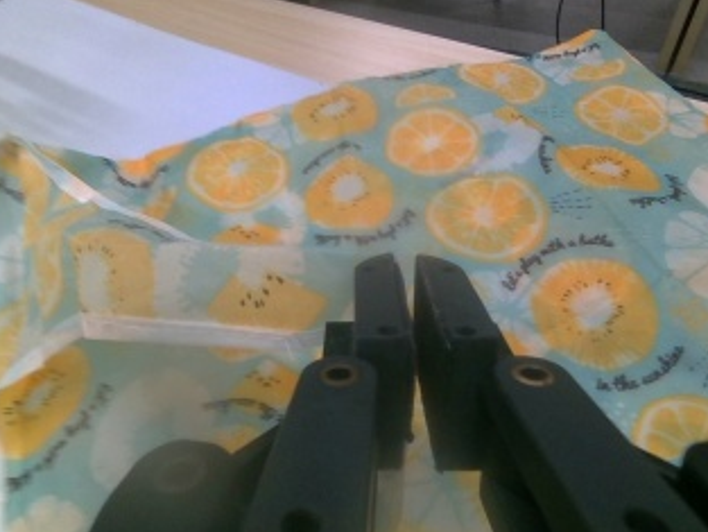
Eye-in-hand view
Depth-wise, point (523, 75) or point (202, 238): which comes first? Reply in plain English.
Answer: Closer: point (202, 238)
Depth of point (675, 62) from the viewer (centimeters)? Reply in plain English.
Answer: Looks like 121.5 centimetres.
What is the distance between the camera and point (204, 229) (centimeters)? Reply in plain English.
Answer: Roughly 24.1 centimetres from the viewpoint.
